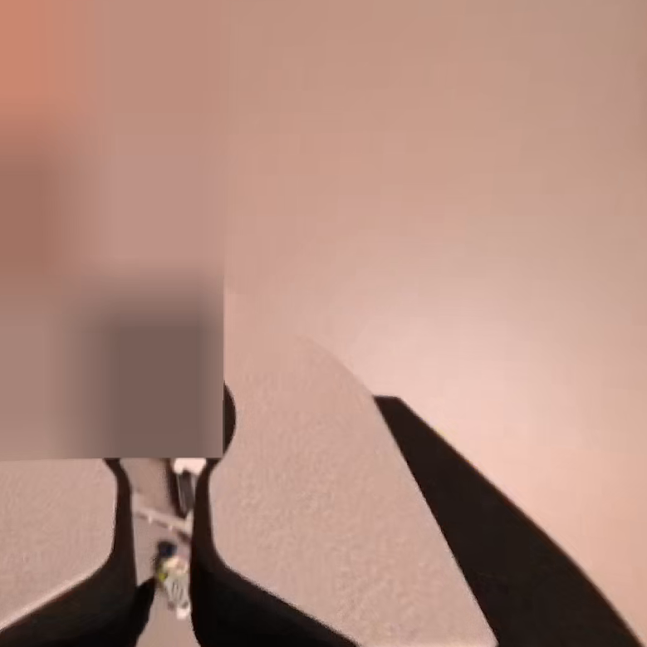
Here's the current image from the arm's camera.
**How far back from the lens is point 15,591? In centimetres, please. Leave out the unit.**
6.2

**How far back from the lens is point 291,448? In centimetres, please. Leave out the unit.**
8.8

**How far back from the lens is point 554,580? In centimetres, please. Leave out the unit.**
7.8

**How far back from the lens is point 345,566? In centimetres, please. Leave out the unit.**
7.4

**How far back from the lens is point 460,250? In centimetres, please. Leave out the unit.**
28.0

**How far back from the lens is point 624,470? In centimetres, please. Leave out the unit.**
29.5

